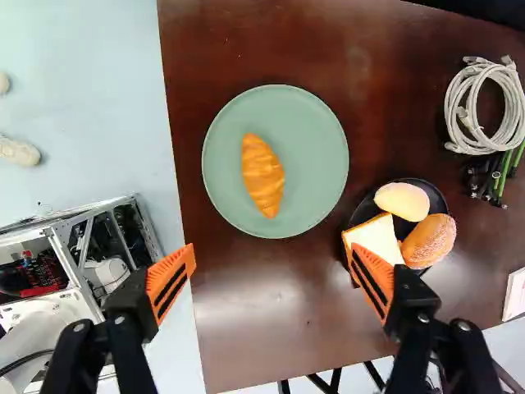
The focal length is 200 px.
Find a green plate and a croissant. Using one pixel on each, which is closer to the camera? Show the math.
Green plate: pixel (316, 164), depth: about 34.5 cm
Croissant: pixel (262, 176), depth: about 30.2 cm
Depths: 30.2 < 34.5
Closer: croissant
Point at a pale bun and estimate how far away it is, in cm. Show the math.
Pixel: (402, 199)
Opposite edges: (378, 188), (428, 211)
Apparent span = sqrt((428 - 378)^2 + (211 - 188)^2) = 55 px
Physical span: about 10.2 cm
Depth = focal length * physical span / apparent span = 200 * 10.2 / 55 = 37.1 cm
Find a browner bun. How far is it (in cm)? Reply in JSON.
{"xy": [428, 240], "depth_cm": 37.4}
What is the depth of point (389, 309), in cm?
11.8
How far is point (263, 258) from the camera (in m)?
0.384
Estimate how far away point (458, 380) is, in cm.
8.2
